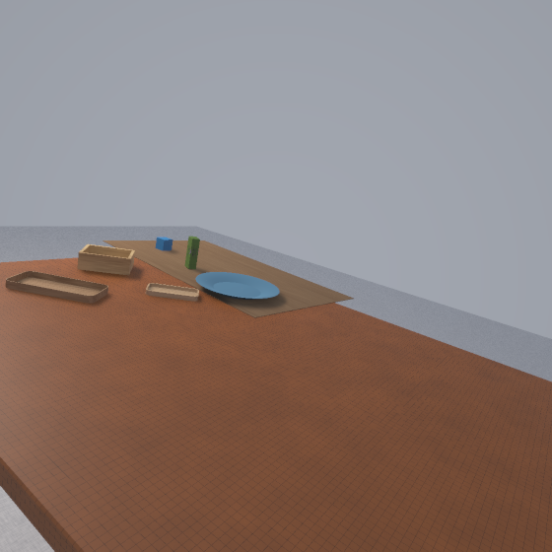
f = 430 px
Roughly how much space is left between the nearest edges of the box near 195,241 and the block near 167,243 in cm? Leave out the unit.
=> 16.0
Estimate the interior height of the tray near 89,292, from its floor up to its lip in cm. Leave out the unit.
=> 1.3
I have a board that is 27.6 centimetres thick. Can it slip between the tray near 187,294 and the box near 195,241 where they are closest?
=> No.
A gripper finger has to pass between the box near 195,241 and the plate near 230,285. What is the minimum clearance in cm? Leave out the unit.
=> 7.8
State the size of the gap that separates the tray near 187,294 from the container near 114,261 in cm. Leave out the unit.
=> 9.2
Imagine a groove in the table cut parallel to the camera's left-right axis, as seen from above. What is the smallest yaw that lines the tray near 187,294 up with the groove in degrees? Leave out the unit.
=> 8
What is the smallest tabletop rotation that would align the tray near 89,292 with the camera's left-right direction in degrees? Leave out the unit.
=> 2
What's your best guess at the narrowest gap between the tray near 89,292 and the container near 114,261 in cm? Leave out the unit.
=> 11.0
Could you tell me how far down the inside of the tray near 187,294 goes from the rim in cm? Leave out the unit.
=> 0.8
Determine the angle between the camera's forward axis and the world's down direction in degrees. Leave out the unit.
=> 76
